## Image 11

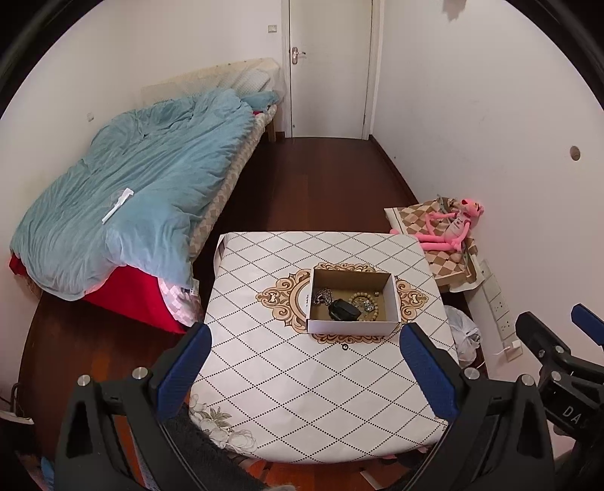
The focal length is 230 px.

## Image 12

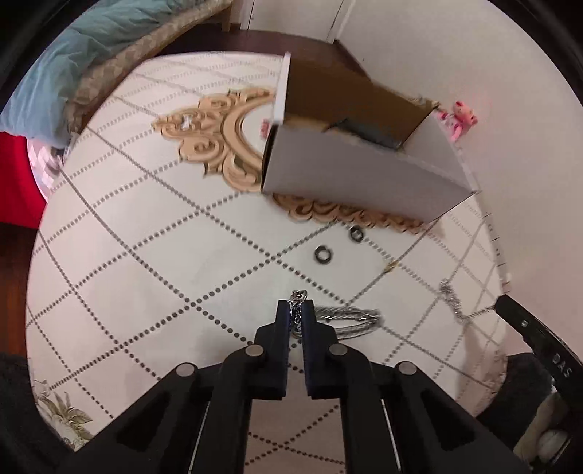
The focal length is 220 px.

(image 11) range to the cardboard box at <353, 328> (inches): 16.8
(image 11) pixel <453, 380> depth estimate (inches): 2.4
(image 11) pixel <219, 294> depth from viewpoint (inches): 20.7
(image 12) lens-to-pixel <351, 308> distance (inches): 6.1
